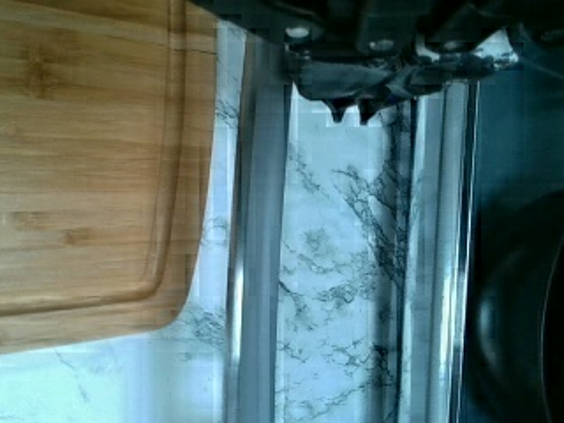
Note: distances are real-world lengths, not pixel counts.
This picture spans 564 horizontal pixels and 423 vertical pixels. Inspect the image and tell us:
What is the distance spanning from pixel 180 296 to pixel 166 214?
0.039 m

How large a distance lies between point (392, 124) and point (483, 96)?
0.190 feet

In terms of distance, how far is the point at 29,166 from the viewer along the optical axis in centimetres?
20.7

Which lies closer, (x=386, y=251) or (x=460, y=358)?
(x=460, y=358)

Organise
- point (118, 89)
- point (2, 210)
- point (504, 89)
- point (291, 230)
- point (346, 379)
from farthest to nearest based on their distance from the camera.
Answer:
point (504, 89)
point (346, 379)
point (291, 230)
point (118, 89)
point (2, 210)

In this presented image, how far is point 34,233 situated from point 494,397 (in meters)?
0.258

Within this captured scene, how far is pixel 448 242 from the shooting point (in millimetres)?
322

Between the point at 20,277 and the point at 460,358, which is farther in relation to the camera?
the point at 460,358

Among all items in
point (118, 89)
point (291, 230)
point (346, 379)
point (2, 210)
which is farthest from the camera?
point (346, 379)

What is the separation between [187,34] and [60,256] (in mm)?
113

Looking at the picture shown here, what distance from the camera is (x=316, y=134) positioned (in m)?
0.316

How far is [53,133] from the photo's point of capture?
8.36 inches

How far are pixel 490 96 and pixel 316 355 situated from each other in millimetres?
195

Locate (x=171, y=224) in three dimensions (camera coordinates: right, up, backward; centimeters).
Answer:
(-5.0, -0.6, -24.3)

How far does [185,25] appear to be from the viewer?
245mm

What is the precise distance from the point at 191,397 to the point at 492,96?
0.843ft

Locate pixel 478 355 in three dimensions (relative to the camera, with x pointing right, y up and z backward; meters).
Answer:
(0.109, -0.080, -0.310)

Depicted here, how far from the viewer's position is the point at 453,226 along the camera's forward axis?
1.056 ft

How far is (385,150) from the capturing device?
34.8cm

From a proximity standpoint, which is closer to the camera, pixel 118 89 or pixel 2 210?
pixel 2 210

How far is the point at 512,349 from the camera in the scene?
28.9cm

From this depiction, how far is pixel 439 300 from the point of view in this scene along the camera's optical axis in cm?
31.9

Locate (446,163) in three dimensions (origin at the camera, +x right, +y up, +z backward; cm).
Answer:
(9.8, 2.9, -33.0)
